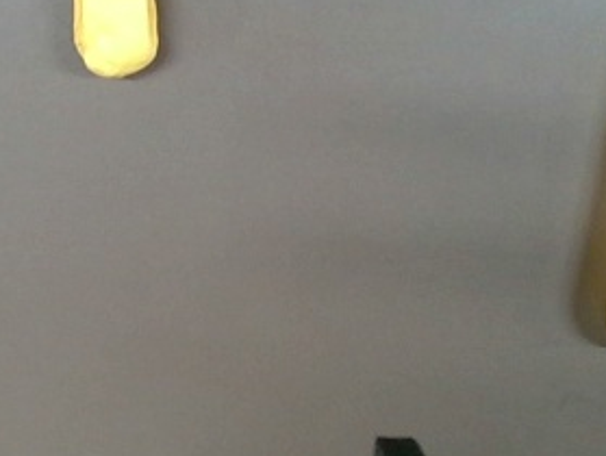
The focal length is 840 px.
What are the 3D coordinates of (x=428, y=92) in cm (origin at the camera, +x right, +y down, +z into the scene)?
(8.9, -9.8, 61.7)

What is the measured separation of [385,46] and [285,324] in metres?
0.218

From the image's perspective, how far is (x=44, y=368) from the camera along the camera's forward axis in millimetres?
633

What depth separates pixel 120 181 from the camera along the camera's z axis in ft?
1.990

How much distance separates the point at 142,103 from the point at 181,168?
0.055m

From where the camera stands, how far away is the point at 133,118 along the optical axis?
0.597m

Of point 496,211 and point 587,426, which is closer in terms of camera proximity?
point 496,211

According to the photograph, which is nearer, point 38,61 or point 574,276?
point 38,61

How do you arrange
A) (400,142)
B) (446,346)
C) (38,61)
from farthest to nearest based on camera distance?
1. (446,346)
2. (400,142)
3. (38,61)

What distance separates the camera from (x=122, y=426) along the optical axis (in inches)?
25.65

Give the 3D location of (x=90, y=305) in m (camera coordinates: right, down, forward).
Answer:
(-0.161, 0.058, 0.626)

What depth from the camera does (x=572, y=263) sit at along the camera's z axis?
0.660m

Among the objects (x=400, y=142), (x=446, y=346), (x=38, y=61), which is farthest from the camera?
(x=446, y=346)

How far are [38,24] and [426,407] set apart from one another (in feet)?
1.344

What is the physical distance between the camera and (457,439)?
2.244ft

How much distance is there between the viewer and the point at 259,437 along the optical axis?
666 mm

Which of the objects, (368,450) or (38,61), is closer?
(38,61)

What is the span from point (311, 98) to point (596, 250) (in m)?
0.240

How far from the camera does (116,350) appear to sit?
63.6 cm

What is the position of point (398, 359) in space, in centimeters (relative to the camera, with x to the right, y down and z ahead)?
(7.0, 9.9, 66.3)

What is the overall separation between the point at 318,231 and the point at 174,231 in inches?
4.17

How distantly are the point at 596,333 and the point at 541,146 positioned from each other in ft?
0.495

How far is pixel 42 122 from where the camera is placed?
0.590 metres
